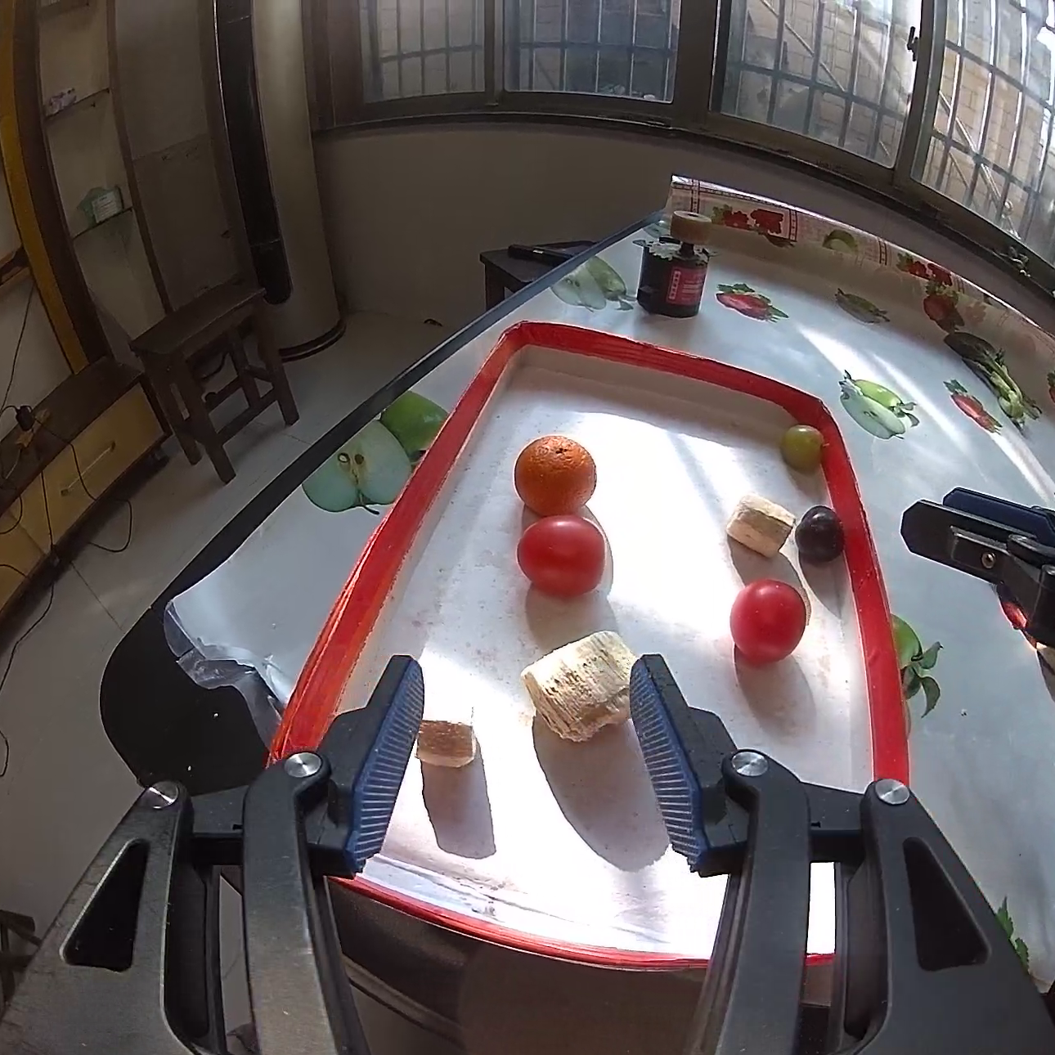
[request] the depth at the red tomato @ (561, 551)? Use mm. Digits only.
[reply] 185
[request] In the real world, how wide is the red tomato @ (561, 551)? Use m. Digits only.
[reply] 0.033
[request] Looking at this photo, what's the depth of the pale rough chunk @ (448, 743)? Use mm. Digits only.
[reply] 140
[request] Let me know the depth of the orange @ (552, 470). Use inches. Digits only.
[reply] 8.3
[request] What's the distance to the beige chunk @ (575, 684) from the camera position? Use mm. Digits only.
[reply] 145
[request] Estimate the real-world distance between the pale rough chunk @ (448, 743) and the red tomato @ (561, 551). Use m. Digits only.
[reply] 0.080
